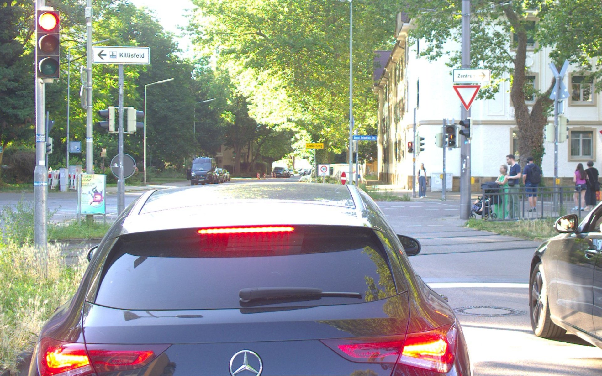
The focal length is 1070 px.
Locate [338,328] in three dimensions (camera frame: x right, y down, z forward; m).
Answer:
(0.14, 0.49, 3.67)

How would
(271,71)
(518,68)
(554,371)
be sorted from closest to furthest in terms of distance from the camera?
(554,371) < (518,68) < (271,71)

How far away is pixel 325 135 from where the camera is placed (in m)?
67.5

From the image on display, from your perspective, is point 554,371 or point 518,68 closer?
point 554,371

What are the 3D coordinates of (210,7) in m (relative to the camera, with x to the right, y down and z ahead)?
(-5.48, -10.85, 66.23)

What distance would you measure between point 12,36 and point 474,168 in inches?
1073

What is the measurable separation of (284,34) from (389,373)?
6075 cm

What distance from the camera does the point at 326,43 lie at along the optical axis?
2414 inches

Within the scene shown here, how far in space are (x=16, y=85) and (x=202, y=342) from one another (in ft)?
187

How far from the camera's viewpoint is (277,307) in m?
3.78

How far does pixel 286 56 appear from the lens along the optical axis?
61.8 metres

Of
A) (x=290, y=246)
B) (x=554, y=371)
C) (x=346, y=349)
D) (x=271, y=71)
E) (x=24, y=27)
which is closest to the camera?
(x=346, y=349)

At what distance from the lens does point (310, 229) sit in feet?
13.8

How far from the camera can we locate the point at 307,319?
12.6 feet

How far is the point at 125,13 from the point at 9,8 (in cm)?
759

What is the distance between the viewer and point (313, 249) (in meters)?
4.08

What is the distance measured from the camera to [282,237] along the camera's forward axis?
4.14 metres

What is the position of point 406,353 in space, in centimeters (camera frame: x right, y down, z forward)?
(37, 58, 372)

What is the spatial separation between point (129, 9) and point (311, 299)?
64122 millimetres

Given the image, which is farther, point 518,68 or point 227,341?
point 518,68

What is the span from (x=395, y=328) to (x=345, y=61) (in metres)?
61.0

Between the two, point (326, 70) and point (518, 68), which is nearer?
point (518, 68)

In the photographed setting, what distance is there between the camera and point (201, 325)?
374cm
